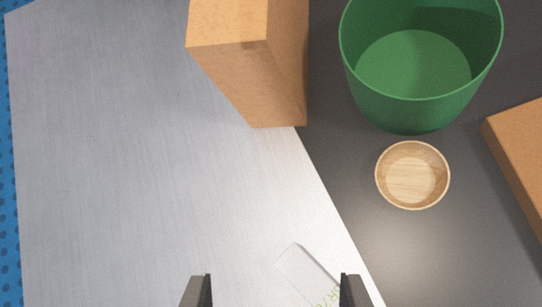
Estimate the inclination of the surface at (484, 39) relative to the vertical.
2°.
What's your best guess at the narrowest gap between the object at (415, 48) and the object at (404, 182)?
0.8 cm.
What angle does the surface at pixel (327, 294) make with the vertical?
90°.
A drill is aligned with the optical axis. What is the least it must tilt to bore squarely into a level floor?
22°.
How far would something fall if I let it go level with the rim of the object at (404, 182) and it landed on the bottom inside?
1.6 cm.
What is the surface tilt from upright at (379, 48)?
90°.
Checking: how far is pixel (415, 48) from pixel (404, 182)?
11.0 cm.
